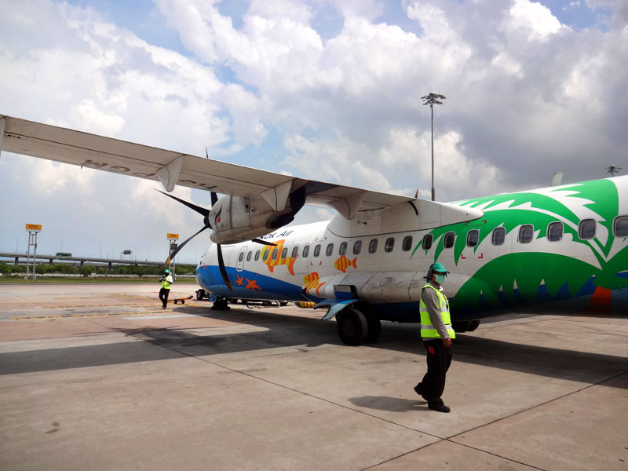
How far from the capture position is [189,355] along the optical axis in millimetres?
8609

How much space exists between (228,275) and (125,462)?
13.1 metres

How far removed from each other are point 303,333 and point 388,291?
3.47 meters

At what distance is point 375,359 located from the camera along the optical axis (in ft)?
27.8

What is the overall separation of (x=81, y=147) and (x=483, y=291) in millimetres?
8258

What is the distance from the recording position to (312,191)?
33.0ft

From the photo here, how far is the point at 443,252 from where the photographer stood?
9555 mm

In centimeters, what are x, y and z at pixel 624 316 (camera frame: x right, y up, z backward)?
(539, -141, -729)

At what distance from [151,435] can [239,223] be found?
7.00 meters

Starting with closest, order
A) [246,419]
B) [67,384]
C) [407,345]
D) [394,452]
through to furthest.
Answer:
[394,452]
[246,419]
[67,384]
[407,345]

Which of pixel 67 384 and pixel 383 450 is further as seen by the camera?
pixel 67 384

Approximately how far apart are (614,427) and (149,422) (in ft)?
17.0

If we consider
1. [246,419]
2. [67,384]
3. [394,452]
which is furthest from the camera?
[67,384]

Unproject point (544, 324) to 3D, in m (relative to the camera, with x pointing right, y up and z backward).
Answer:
(8.15, -3.15, -14.84)

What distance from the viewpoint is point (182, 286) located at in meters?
46.6

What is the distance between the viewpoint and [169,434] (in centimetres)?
439

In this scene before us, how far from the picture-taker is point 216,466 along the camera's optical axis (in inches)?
144

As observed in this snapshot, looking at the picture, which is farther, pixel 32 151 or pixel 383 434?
pixel 32 151

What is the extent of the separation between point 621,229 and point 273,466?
685 centimetres

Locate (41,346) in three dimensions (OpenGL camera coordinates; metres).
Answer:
(-6.21, -2.54, -9.58)

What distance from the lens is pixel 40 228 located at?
4703cm

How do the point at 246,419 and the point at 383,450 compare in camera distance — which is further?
the point at 246,419

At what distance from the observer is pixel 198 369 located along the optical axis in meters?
7.39
